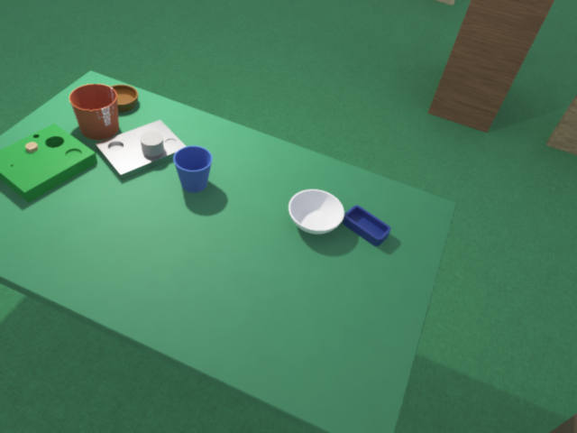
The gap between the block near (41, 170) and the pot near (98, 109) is 3.5 cm.
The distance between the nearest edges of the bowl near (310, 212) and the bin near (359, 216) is 0.9 cm.
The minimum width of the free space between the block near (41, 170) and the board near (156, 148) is 1.8 cm.
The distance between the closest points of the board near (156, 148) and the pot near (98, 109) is 2.2 cm.
